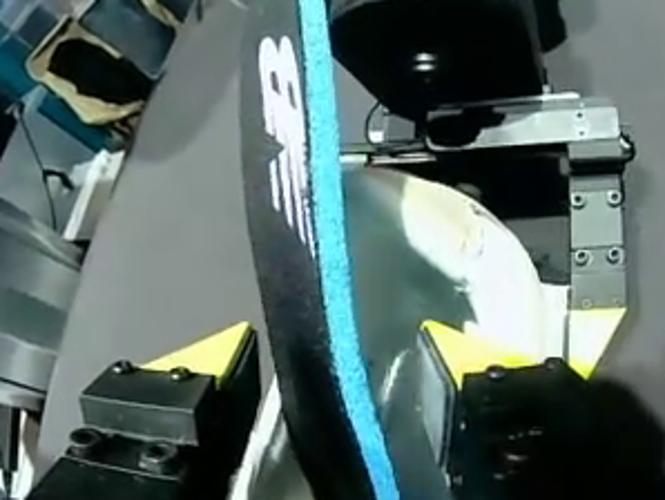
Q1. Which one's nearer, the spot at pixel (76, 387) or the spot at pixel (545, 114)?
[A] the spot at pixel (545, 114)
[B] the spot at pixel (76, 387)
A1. [A] the spot at pixel (545, 114)

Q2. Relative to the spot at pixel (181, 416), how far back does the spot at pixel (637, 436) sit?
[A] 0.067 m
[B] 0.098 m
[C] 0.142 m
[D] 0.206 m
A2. [A] 0.067 m

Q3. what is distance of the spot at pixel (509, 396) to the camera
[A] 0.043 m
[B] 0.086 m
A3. [B] 0.086 m

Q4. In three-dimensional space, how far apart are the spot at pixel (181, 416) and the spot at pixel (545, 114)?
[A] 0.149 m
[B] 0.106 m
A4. [A] 0.149 m

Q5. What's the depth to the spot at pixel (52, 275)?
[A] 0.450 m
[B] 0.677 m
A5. [B] 0.677 m

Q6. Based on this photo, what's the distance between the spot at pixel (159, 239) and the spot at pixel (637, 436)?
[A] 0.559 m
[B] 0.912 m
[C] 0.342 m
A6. [C] 0.342 m

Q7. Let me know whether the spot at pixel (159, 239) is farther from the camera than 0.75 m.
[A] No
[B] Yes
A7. [A] No

